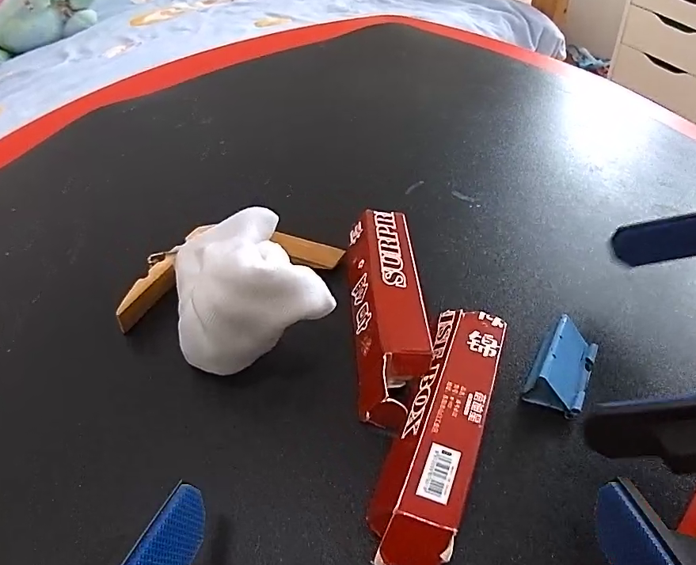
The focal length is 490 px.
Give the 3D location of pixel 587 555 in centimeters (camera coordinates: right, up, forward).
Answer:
(6.7, -7.6, 10.9)

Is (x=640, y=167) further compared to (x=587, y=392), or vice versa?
(x=640, y=167)

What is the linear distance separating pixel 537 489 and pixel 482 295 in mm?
82

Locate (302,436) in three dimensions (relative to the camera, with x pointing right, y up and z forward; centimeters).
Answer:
(-1.4, -4.7, 14.3)

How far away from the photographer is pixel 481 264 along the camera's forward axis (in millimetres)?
199

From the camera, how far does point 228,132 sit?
29.7cm

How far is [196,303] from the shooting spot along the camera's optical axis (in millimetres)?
144

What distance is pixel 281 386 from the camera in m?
0.157

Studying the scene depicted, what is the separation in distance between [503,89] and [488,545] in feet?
1.137

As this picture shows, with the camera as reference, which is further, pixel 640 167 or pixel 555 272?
pixel 640 167

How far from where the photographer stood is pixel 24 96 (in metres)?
0.640

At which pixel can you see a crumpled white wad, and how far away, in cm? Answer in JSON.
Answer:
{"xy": [244, 311], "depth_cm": 13.7}

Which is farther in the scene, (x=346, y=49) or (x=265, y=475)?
(x=346, y=49)

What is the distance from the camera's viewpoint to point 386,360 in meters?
0.146

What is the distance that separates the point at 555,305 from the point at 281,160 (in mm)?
165

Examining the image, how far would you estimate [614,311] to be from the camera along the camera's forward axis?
0.587 ft

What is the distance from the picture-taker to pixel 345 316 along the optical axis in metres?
0.179

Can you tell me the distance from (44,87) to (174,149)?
597 millimetres
